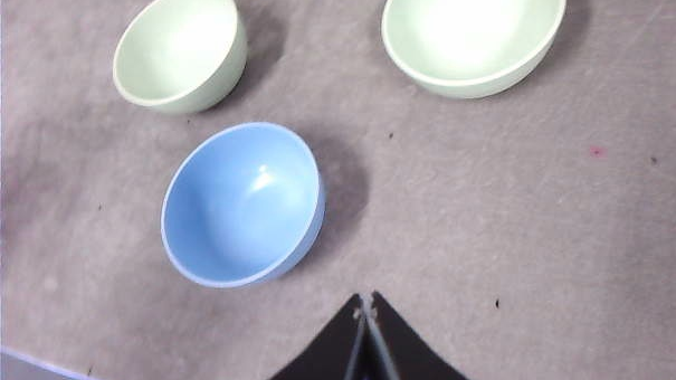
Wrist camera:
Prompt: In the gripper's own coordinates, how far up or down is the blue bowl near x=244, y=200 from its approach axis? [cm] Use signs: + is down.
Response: 8.2

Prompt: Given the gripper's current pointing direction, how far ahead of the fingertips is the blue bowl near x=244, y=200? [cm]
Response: 30.6

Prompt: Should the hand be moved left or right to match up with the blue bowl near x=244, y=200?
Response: left

